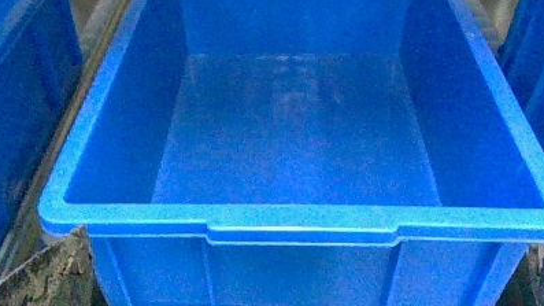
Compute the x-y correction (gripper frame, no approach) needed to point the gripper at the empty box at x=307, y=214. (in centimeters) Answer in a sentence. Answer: Move the gripper 1.7 cm right and 14.9 cm down.
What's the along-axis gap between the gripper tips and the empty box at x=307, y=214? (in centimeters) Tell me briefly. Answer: Still 20.1 cm.
